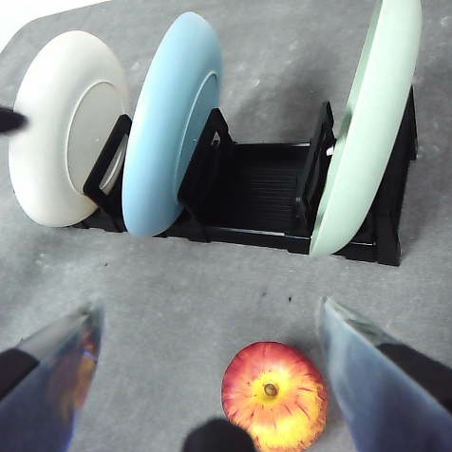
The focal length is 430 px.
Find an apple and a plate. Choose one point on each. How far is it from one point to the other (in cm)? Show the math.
Apple: at (273, 388), depth ≈ 27.7 cm
Plate: at (73, 94), depth ≈ 40.7 cm
Gap across the image ≈ 28.7 cm
Depth gap = 40.7 − 27.7 = 13.0 cm
Straight-line distance = √(gap across the image² + depth gap²) = √(28.7² + 13.0²) = 31.5 cm
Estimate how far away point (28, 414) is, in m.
0.09
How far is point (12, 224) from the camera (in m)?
0.59
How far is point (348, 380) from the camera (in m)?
0.11
